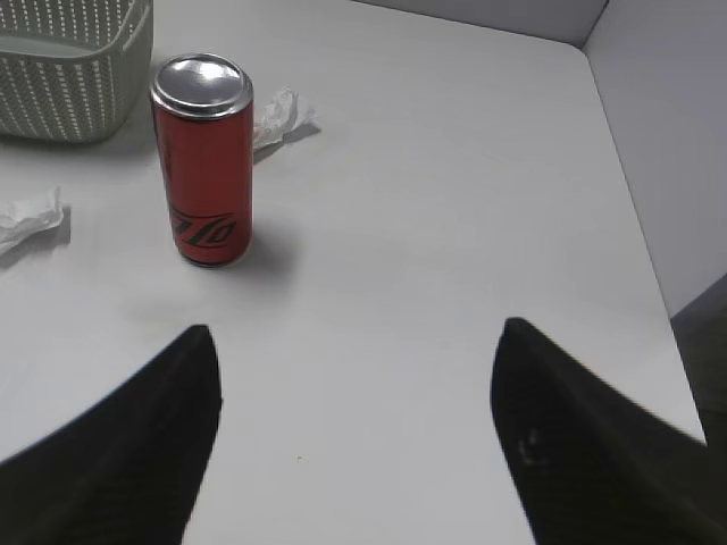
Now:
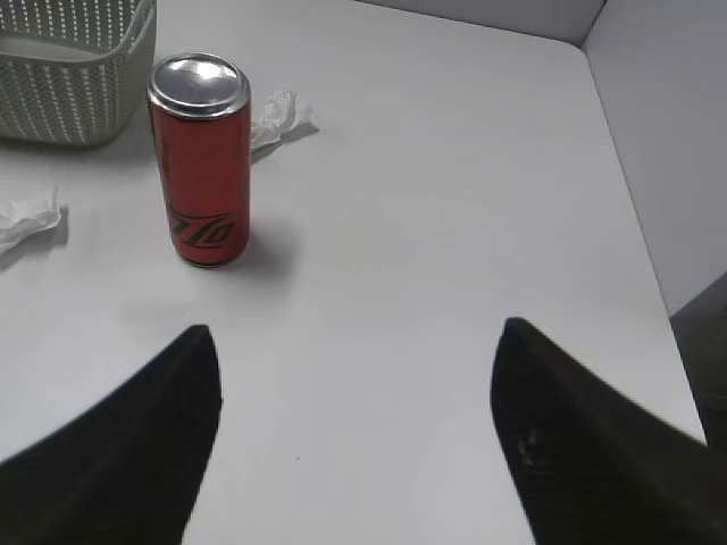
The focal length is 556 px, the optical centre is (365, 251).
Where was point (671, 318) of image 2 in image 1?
[672, 319]
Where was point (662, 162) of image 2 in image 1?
[663, 164]
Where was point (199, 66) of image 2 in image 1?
[202, 66]
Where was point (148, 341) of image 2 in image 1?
[149, 340]
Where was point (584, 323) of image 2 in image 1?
[585, 324]
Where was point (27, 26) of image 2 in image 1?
[27, 25]
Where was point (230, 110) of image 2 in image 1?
[232, 110]
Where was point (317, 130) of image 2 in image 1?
[319, 130]
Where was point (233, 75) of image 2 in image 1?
[236, 75]
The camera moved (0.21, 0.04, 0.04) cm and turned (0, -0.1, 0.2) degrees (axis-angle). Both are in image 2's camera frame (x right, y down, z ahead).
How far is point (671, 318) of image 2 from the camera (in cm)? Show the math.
In image 1: (672, 319)
Lens distortion: small
Corrected for the turn = (672, 319) rotated by (0, 0.1, -0.2) degrees = (674, 318)
Disparity in x = 674 - 671 = 3 px, too small to triangulate
Depth by eye ≈ 43.6 cm
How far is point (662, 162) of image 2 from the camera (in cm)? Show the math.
In image 1: (663, 164)
Lens distortion: small
Corrected for the turn = (663, 164) rotated by (0, 0.1, -0.2) degrees = (664, 163)
Disparity in x = 664 - 662 = 2 px, too small to triangulate
Depth by eye ≈ 47.8 cm
